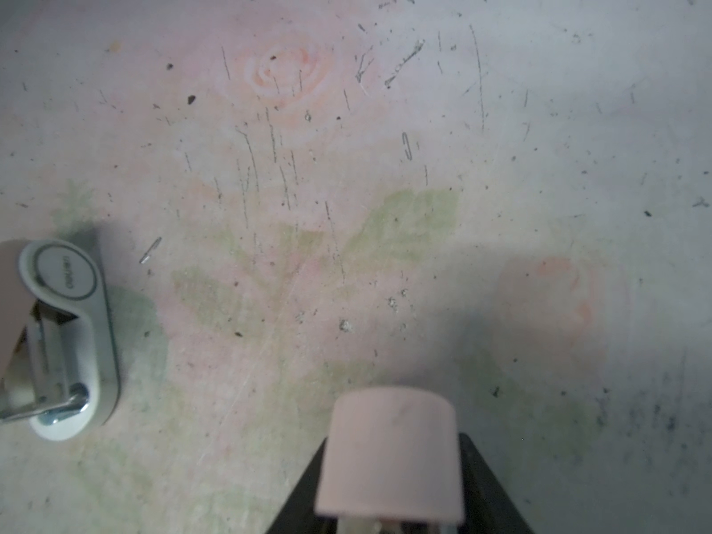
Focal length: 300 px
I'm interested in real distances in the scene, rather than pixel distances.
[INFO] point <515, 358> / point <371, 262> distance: 63 millimeters.
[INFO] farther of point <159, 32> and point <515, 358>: Point <159, 32>.
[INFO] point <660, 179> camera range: 106 millimeters.
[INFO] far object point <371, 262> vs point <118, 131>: Point <118, 131>.
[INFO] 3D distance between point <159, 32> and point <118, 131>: 52 millimeters.
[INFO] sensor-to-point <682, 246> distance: 99 millimeters.
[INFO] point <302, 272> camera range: 124 millimeters.
